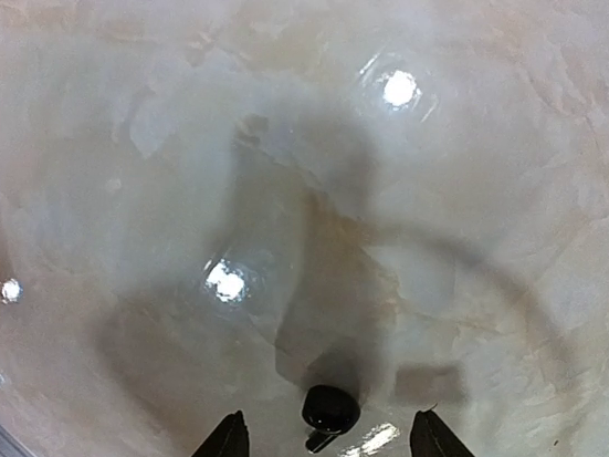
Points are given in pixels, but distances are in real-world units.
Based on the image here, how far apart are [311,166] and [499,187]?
51 millimetres

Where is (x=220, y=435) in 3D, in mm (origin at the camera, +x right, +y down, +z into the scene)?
(-20, 49, 79)

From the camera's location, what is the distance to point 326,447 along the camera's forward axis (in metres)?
0.120

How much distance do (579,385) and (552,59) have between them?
0.367 ft

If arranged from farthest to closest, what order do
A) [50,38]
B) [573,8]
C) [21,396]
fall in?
[21,396], [50,38], [573,8]

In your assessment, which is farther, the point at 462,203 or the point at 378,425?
the point at 378,425

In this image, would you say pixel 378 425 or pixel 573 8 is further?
pixel 378 425

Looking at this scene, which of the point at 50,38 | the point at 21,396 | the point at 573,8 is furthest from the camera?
the point at 21,396

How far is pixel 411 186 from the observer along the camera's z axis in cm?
9.6

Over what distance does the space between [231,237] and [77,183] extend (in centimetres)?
5.6

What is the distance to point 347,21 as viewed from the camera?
0.288 ft

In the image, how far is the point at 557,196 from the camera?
9.1 centimetres

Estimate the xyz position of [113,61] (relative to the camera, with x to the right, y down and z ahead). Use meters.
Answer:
(-0.058, -0.050, 0.097)

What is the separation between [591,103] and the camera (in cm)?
8.3

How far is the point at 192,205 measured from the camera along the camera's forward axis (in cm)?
10.4

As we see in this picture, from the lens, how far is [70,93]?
10.1cm

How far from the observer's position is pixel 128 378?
12.4cm

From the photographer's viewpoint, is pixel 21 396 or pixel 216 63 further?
pixel 21 396

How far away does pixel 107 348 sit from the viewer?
121mm

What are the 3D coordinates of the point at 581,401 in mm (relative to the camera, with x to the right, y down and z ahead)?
(104, 65, 105)

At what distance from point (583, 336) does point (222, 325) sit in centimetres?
12.0

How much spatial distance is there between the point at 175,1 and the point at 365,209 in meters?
0.081

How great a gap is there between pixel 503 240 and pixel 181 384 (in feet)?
0.376
